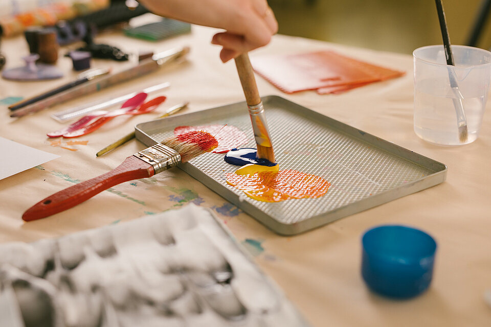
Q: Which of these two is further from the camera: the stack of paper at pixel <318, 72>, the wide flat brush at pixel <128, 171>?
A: stack of paper
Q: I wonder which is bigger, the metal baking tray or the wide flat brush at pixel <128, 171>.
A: metal baking tray
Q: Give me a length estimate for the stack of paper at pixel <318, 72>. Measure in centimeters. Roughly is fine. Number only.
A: 21
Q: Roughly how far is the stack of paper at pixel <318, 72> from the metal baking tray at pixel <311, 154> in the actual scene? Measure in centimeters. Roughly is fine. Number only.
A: 31
